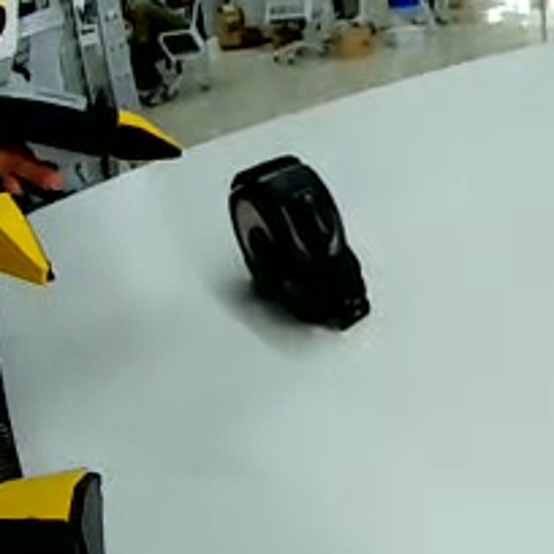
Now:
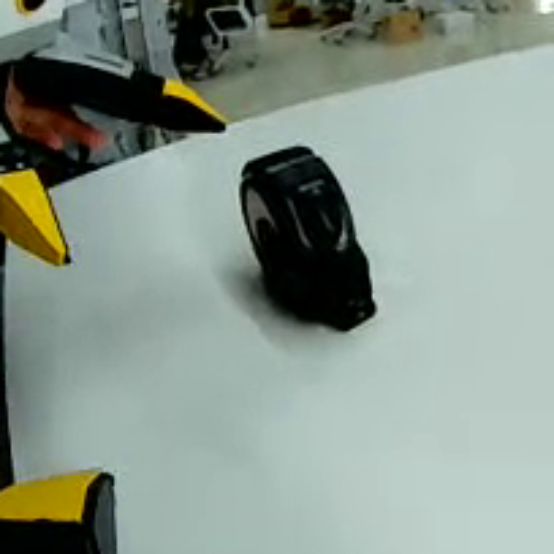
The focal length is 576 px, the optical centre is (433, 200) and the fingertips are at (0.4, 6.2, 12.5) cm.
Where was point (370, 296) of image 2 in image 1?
[365, 295]
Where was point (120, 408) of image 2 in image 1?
[116, 420]
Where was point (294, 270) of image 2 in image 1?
[287, 276]
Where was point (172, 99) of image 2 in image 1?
[127, 128]
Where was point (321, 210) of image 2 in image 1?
[316, 214]
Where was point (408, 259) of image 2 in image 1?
[391, 264]
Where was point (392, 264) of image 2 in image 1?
[380, 266]
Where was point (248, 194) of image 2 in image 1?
[239, 204]
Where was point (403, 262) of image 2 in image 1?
[386, 267]
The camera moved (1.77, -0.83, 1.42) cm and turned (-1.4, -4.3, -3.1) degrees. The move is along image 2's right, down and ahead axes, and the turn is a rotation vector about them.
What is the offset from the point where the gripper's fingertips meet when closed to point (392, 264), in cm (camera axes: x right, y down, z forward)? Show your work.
Same point in image 1: (380, 266)
Lens distortion: small
Without the rotation = (380, 266) rotated by (1.4, 4.3, 3.1) degrees = (420, 250)
Parallax in x = 420 − 392 = 28 px
Pixels from centre = 420 − 433 = -13 px
Depth = (focal length × move right − pixels from centre × move ahead) / parallax = (576 × 1.77 − (-13) × 1.42) / 28 = (1019.52 − (-18.46)) / 28 = 1037.98 / 28 = 37.1 cm
Right of the camera = (x − centre x) × depth / focal length = (392 − 433) × 37.1 / 576 = -2.6 cm
Down from the camera = (y − centre y) × depth / focal length = (264 − 200) × 37.1 / 576 = 4.1 cm
From the fingertips = (right, down, depth) − fingertips = (-2.6, 4.1, 37.1) − (0.4, 6.2, 12.5) = (-3.0, -2.1, 24.6) cm
Between the fingers? no
